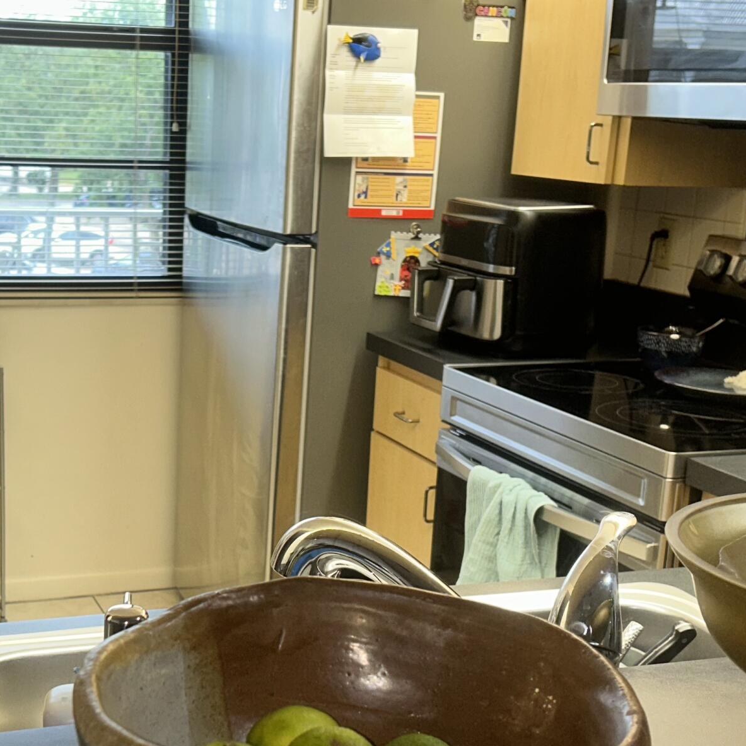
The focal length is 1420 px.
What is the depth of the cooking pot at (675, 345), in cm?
299.1
